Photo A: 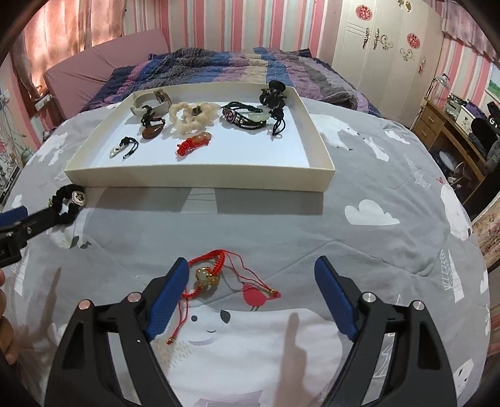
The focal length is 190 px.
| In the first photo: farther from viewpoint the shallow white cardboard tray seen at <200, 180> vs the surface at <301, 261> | shallow white cardboard tray seen at <200, 180> |
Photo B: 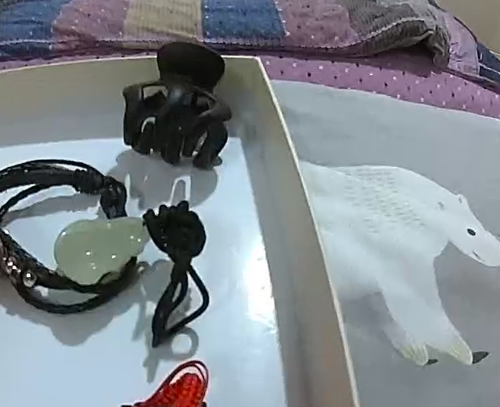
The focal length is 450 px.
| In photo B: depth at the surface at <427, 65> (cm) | 92.4 |
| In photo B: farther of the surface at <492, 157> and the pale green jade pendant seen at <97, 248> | surface at <492, 157> |
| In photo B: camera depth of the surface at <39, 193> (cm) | 18.2 |
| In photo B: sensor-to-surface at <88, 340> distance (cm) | 13.6 |
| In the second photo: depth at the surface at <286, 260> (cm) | 15.9 |
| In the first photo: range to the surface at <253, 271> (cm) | 14.9 |
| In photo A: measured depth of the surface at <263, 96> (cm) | 30.0 |
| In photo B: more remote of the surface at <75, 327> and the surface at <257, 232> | surface at <257, 232> |
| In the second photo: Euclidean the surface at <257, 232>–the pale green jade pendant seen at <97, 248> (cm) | 6.4 |
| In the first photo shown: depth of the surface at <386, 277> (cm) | 14.5 |
